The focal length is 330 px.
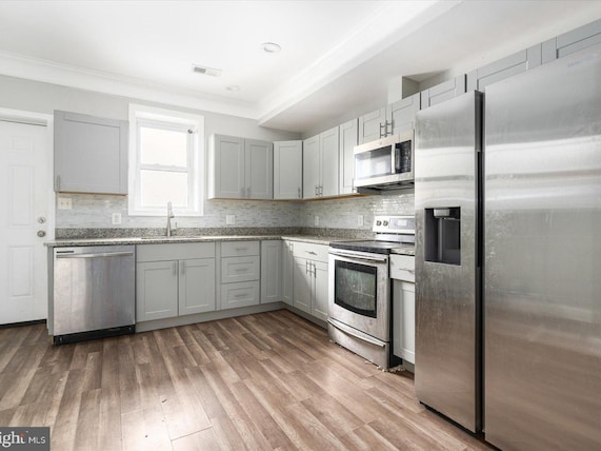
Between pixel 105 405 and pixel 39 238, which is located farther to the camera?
pixel 39 238

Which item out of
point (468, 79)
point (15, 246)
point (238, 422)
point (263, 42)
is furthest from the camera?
point (15, 246)

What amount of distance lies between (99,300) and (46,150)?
1812 millimetres

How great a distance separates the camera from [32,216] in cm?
372

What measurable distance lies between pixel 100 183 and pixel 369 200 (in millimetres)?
2914

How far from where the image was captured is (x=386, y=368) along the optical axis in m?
2.52

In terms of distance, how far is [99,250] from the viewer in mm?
3269

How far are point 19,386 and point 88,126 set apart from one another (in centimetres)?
243

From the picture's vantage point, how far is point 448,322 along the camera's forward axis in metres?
1.82

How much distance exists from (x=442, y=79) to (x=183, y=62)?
258 cm

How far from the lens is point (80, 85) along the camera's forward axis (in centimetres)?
377

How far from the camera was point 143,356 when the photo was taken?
9.39 ft

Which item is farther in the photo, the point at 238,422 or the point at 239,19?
the point at 239,19

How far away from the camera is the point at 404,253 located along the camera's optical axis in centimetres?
238

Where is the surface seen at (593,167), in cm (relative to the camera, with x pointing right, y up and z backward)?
(113, 23, -124)

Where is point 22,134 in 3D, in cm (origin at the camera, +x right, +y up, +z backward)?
(-295, 97, -367)

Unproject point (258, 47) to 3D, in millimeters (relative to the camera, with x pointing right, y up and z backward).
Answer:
(-390, 1665, -3140)

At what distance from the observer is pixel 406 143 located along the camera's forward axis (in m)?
2.77

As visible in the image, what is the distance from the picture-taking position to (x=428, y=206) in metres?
1.93

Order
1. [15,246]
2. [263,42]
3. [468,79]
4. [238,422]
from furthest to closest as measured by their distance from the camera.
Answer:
1. [15,246]
2. [263,42]
3. [468,79]
4. [238,422]

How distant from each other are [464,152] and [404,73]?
1684 millimetres

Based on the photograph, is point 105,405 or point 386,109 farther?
point 386,109

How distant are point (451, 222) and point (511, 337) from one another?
0.70 m
